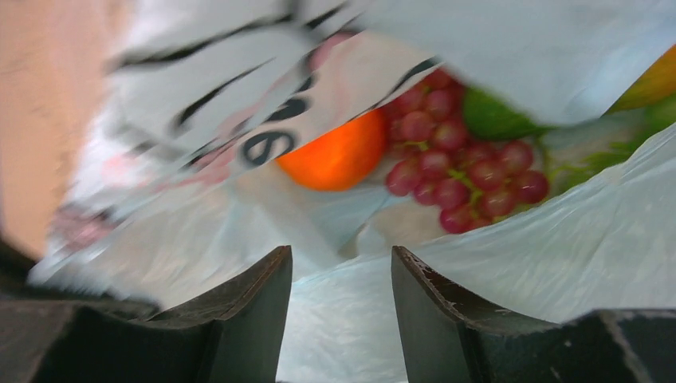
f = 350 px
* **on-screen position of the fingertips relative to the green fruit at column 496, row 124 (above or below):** below
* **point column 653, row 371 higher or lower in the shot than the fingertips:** lower
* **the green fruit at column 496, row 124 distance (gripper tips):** 11.9 cm
